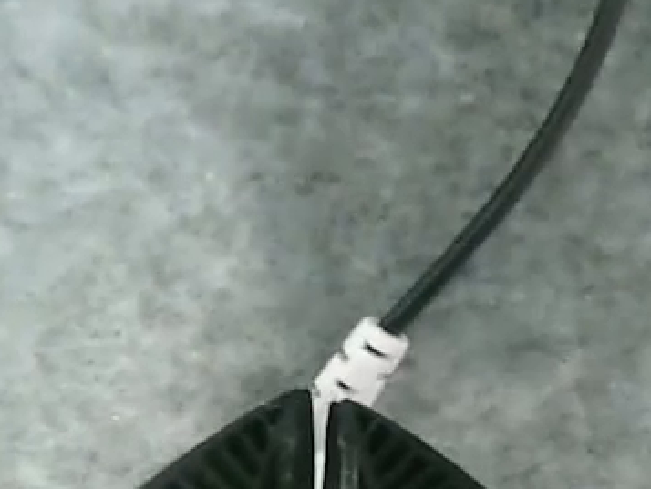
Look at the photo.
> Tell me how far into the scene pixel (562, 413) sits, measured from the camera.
approx. 13.4 cm
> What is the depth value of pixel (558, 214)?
approx. 12.4 cm
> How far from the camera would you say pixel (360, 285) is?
approx. 13.1 cm
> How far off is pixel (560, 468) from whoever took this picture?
approx. 13.7 cm
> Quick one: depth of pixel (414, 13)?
approx. 11.8 cm
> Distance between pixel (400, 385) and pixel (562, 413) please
approx. 2.8 cm
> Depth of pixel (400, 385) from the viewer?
approx. 13.6 cm
